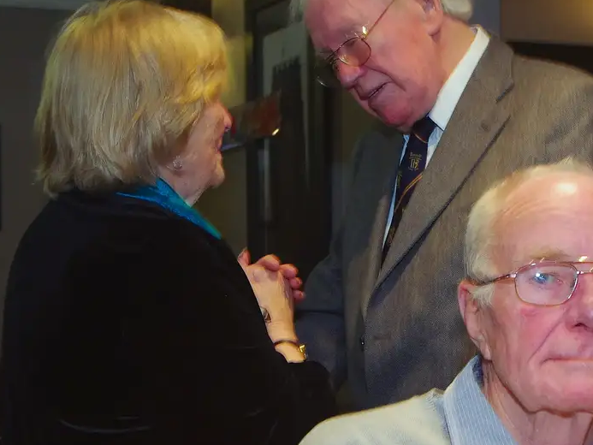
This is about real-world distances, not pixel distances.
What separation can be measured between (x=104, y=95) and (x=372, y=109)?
1.63ft

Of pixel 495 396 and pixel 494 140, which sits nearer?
pixel 495 396

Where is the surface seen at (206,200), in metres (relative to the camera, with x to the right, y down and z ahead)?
(-0.40, -0.10, 6.53)

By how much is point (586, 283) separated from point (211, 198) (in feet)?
16.2

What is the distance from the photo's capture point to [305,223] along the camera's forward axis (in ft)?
17.0

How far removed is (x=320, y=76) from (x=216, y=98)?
13.7 inches

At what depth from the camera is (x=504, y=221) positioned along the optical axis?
1.62 meters

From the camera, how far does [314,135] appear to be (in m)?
5.03

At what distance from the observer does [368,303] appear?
232 centimetres

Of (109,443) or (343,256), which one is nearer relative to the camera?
(109,443)

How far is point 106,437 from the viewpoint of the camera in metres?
1.95

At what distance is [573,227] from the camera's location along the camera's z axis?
62.2 inches

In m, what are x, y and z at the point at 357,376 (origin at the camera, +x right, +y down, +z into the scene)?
(0.10, 0.26, 2.44)

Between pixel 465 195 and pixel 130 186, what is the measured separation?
1.68ft

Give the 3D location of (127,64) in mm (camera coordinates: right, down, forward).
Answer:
(-240, -225, 2122)

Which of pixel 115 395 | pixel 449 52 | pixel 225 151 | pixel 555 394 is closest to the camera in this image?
pixel 555 394

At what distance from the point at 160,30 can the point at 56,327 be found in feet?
1.56

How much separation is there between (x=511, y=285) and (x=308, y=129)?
3.53 meters

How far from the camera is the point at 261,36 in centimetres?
554

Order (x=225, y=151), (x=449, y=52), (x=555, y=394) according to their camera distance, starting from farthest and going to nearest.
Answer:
1. (x=225, y=151)
2. (x=449, y=52)
3. (x=555, y=394)

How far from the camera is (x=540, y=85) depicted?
2282mm

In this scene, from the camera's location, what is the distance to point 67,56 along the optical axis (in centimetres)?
215

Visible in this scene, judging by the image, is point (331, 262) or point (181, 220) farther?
point (331, 262)
